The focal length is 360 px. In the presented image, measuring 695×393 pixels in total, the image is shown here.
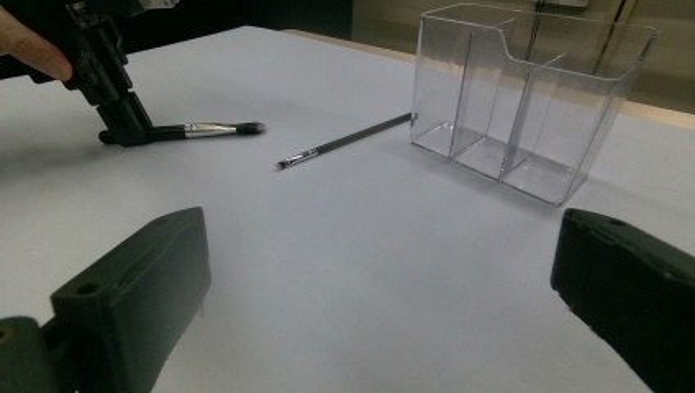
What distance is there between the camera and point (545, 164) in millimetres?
226

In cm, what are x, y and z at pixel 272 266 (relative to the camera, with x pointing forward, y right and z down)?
(20.1, -4.2, 4.0)

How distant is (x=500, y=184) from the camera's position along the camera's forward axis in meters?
0.256

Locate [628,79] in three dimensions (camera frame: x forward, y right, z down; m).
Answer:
(0.196, 0.157, -0.065)

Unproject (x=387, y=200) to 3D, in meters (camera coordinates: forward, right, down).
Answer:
(0.244, 0.028, 0.003)

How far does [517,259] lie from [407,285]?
0.216 feet

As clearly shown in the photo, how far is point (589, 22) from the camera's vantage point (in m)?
0.223

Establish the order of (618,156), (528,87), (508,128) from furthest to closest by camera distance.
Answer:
(618,156), (508,128), (528,87)

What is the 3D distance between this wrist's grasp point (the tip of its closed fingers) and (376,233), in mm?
109

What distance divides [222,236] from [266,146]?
0.110 m

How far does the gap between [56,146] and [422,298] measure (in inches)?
13.38

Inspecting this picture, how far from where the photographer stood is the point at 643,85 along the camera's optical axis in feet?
3.874

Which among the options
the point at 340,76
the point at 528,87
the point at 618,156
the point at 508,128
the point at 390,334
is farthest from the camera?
the point at 340,76

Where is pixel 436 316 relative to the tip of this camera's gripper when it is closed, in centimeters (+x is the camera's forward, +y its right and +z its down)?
(6.1, 3.5, 5.3)

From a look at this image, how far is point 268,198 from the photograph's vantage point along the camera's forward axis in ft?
0.819

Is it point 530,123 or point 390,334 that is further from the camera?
point 530,123

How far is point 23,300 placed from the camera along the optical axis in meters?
0.186

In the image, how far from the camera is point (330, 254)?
20.7 cm

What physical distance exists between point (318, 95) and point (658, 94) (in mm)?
1328

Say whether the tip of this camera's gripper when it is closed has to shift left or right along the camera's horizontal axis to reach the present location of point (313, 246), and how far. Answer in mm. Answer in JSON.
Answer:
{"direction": "left", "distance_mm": 28}

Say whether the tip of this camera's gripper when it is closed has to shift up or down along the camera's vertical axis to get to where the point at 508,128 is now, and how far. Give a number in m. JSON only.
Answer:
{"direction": "up", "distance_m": 0.050}

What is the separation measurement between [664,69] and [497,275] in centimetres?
139.4

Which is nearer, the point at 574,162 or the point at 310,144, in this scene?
the point at 574,162

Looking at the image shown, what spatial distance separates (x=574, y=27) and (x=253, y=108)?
28.2 cm

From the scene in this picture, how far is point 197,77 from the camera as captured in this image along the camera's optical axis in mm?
444

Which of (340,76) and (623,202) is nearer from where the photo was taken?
(623,202)

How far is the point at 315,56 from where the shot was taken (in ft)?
1.631
